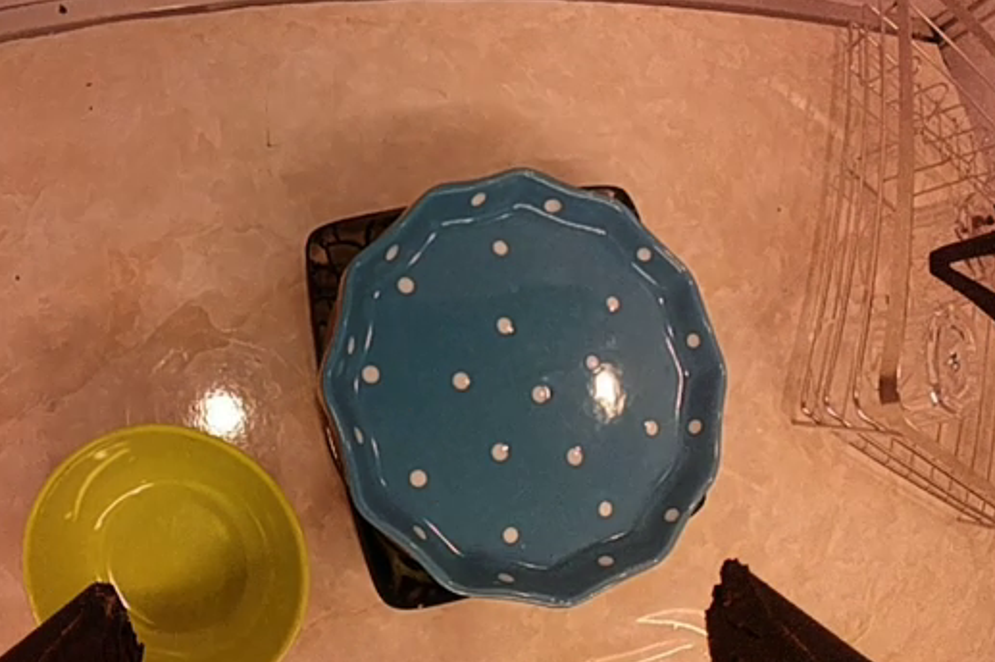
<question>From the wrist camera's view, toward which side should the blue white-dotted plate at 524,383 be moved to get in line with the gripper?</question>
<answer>left</answer>
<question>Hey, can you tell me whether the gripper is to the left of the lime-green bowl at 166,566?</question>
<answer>no</answer>
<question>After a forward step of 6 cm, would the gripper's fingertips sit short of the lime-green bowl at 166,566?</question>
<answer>yes</answer>
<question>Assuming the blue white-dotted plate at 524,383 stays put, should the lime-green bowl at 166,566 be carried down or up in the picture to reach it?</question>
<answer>up</answer>
